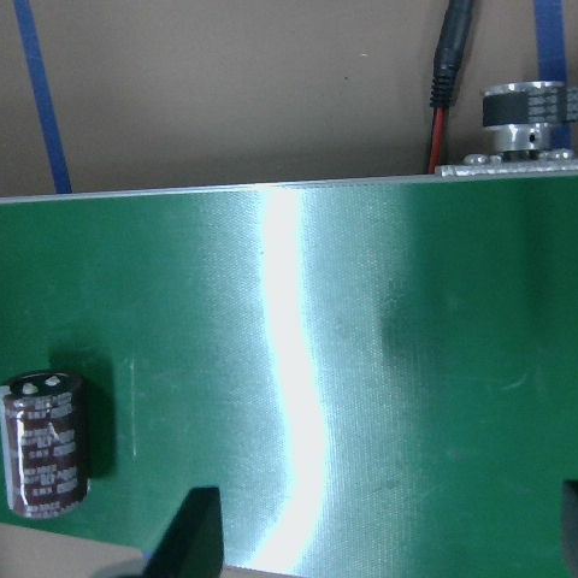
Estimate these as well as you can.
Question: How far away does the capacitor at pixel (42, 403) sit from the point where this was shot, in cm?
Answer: about 21.2 cm

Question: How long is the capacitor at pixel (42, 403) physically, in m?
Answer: about 0.059 m

